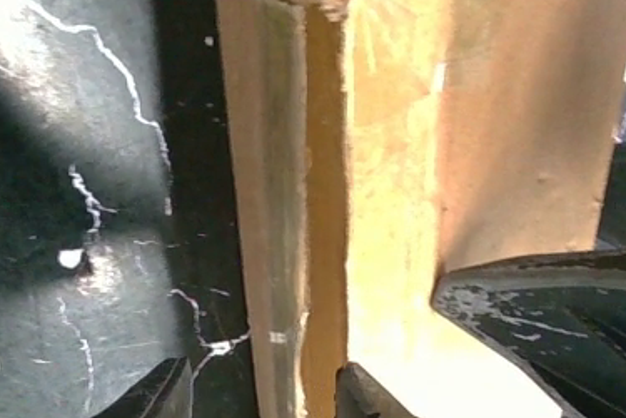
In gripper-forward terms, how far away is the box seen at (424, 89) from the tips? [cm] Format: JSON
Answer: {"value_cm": 3.8}
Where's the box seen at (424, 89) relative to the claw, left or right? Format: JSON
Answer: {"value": "right"}
